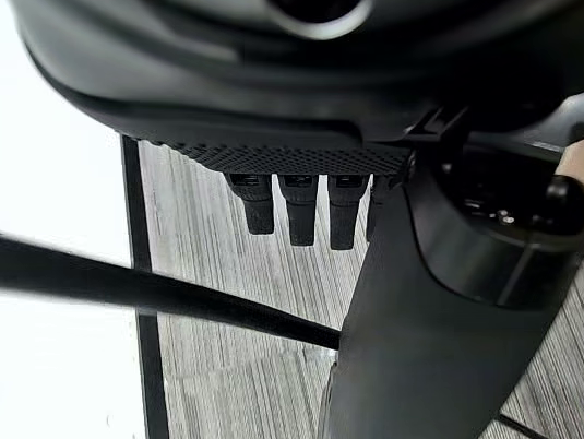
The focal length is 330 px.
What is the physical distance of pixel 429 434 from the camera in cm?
6.9

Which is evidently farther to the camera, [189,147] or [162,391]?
[162,391]

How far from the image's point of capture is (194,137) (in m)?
0.07

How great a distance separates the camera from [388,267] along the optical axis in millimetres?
62

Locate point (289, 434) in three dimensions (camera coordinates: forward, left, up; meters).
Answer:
(0.533, 0.002, -0.348)

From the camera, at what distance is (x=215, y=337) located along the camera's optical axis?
2.082ft

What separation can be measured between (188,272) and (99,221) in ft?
0.69

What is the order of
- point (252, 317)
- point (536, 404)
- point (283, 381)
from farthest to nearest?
1. point (283, 381)
2. point (536, 404)
3. point (252, 317)

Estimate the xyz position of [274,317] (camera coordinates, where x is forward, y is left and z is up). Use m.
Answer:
(0.087, 0.004, -0.025)

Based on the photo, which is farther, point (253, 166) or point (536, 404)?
point (536, 404)

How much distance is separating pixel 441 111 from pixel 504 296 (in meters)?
0.03

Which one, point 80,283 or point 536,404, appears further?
point 536,404

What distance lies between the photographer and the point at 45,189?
663mm

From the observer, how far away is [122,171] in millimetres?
826

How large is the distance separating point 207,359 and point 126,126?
0.64 m

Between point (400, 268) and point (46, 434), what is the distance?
2.211ft

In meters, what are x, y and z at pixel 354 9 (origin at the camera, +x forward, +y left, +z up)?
(0.042, -0.008, 0.027)

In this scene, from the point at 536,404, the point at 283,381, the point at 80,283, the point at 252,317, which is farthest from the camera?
the point at 283,381

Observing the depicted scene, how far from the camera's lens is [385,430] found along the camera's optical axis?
0.08m

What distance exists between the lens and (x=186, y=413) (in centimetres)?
62.7

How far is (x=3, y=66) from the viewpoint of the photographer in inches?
26.83

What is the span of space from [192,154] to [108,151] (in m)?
0.84
